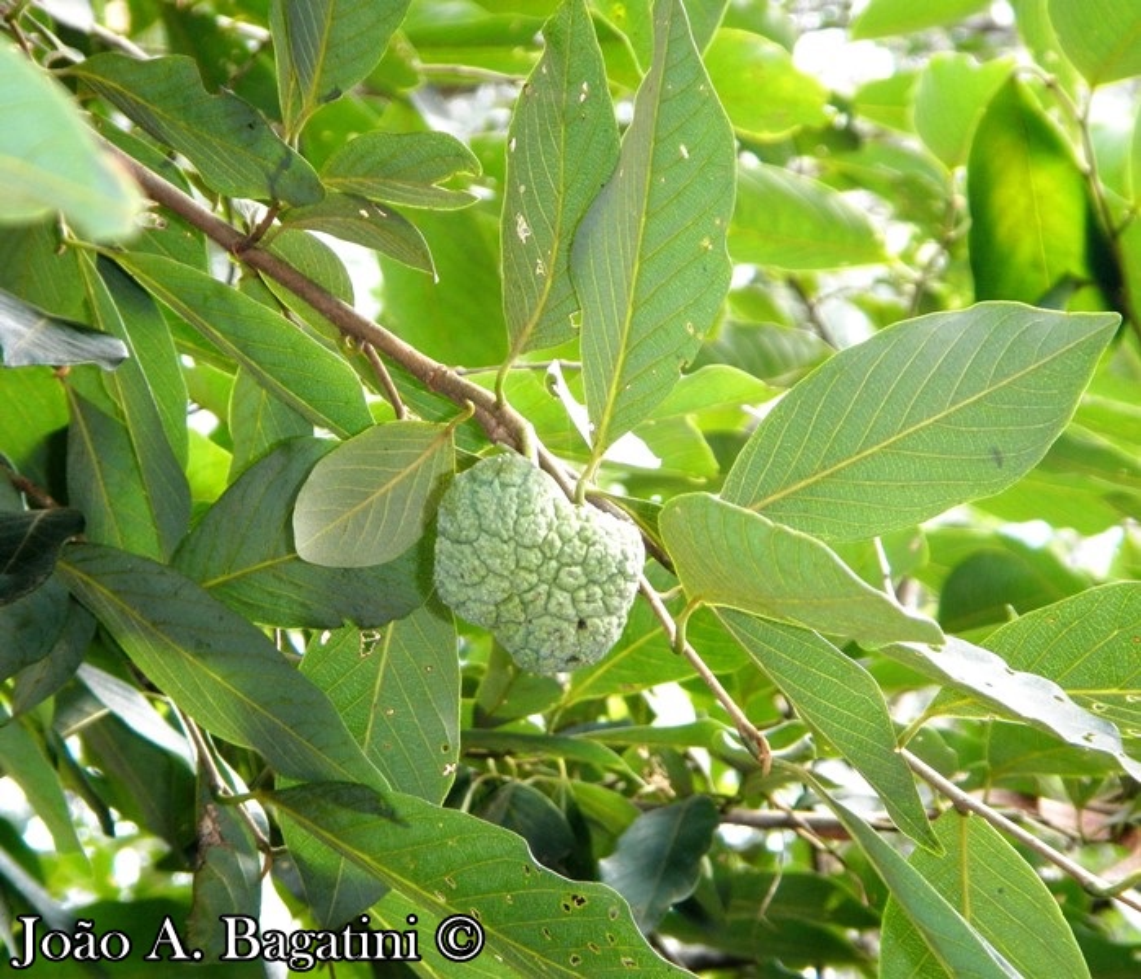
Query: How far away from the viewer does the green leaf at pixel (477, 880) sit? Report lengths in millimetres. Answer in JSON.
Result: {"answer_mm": 447}
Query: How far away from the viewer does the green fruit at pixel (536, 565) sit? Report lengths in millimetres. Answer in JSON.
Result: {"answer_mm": 421}
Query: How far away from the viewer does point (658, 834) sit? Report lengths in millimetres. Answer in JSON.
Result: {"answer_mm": 582}
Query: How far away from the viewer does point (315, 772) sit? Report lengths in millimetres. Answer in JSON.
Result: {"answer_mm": 458}
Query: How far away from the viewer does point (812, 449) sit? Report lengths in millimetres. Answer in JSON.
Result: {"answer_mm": 438}
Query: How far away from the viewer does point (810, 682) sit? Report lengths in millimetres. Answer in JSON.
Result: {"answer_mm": 431}
